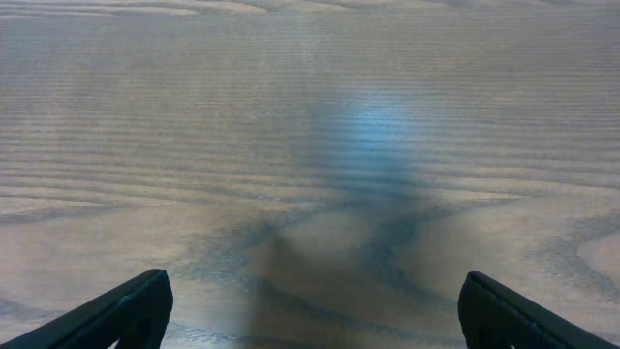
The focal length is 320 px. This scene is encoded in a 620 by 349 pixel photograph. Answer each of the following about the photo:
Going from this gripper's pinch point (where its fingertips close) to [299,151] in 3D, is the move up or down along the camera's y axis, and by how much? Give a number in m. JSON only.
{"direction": "up", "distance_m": 0.050}

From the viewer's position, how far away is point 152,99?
9.39 inches

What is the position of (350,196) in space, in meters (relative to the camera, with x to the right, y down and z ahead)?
(0.024, 0.014, 0.200)

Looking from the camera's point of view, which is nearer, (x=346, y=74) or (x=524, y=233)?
(x=524, y=233)

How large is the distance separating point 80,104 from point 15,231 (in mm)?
99

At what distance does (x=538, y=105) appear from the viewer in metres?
0.23

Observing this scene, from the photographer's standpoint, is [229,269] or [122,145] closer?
[229,269]

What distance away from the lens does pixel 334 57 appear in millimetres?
251

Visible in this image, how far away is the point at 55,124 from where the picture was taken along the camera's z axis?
23.2 centimetres

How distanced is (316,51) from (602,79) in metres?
0.22

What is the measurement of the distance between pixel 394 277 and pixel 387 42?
18.5 cm

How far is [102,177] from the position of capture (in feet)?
0.69

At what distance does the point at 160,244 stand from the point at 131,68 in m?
0.15

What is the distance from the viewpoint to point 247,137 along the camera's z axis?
221 millimetres

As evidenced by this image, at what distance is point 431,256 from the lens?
183mm

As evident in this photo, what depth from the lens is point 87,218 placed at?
0.20 meters

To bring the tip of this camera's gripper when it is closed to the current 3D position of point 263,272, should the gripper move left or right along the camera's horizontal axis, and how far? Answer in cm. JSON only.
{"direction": "left", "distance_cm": 2.8}

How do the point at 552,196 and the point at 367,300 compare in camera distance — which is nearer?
the point at 367,300

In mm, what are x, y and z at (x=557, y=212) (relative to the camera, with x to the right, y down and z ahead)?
(151, 23, 192)

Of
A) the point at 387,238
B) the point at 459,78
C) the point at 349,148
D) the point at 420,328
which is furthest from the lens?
the point at 459,78

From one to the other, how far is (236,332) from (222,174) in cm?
9.6

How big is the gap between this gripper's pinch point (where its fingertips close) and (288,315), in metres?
0.09

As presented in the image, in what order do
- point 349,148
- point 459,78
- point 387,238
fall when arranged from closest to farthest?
point 387,238
point 349,148
point 459,78

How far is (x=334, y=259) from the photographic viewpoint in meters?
0.18

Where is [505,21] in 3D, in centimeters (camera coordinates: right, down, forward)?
(16.3, -12.9, 26.2)

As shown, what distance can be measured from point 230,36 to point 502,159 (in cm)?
23.0

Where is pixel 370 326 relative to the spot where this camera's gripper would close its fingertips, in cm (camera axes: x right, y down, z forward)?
(3.2, 4.8, 7.3)
